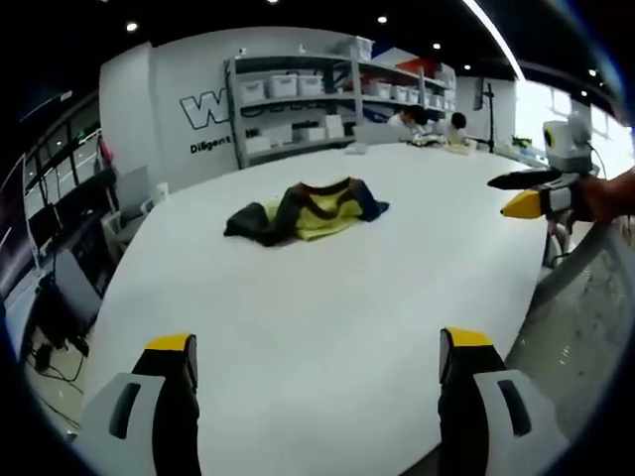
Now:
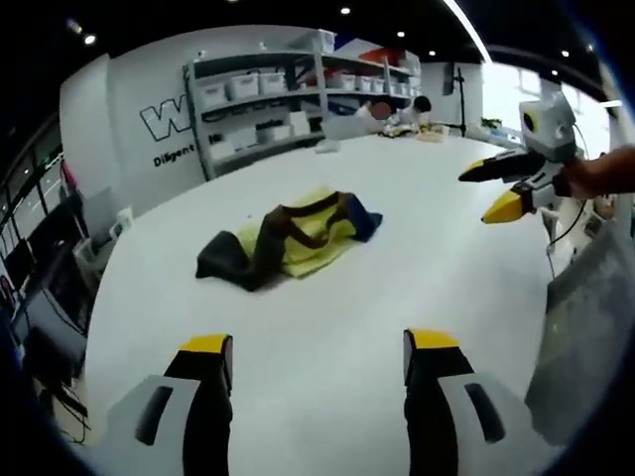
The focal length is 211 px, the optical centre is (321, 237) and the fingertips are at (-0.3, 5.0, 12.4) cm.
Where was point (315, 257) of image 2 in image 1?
[324, 227]
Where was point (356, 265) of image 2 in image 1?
[358, 236]
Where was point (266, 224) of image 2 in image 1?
[288, 195]
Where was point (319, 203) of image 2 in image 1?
[335, 186]
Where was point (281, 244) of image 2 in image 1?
[297, 212]
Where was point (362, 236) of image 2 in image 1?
[367, 217]
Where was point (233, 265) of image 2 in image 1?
[257, 226]
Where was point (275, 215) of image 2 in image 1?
[296, 189]
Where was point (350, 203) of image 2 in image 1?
[358, 187]
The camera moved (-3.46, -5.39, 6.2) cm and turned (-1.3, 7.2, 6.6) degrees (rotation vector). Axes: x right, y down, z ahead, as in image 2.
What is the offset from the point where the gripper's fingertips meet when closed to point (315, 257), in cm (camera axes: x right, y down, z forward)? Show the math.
Match in image 1: (324, 227)
Lens distortion: small
Without the rotation = (324, 227) rotated by (1.3, -7.2, -6.6) degrees = (296, 223)
Shift in y = 223 - 257 = -34 px
Pixels from centre = 223 - 237 = -14 px
Depth = (focal length * move down - pixels from centre * move ahead) / shift = (211 * (-5.39) - (-14) * 6.2) / (-34) = (-1137.29 - (-86.8)) / (-34) = -1050.49 / (-34) = 30.9 cm
Right of the camera = (x - centre x) * depth / focal length = (315 - 321) * 30.9 / 211 = -0.9 cm
Down from the camera = (y - centre y) * depth / focal length = (257 - 237) * 30.9 / 211 = 2.9 cm
From the fingertips = (right, down, depth) - fingertips = (-0.9, 2.9, 30.9) - (-0.3, 5.0, 12.4) = (-0.6, -2.1, 18.5) cm
Would closing now pinch that exact spot? no
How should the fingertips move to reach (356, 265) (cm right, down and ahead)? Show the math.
Match in image 1: (358, 236)
Lens distortion: small
Without the rotation = (358, 236) rotated by (1.3, -7.2, -6.6) degrees = (331, 229)
Shift in y = 229 - 265 = -36 px
Pixels from centre = 229 - 237 = -8 px
Depth = (focal length * move down - pixels from centre * move ahead) / shift = (211 * (-5.39) - (-8) * 6.2) / (-36) = (-1137.29 - (-49.6)) / (-36) = -1087.69 / (-36) = 30.2 cm
Right of the camera = (x - centre x) * depth / focal length = (356 - 321) * 30.2 / 211 = 5.0 cm
Down from the camera = (y - centre y) * depth / focal length = (265 - 237) * 30.2 / 211 = 4.0 cm
From the fingertips = (right, down, depth) - fingertips = (5.0, 4.0, 30.2) - (-0.3, 5.0, 12.4) = (5.3, -1.0, 17.8) cm
Would closing now pinch that exact spot? no
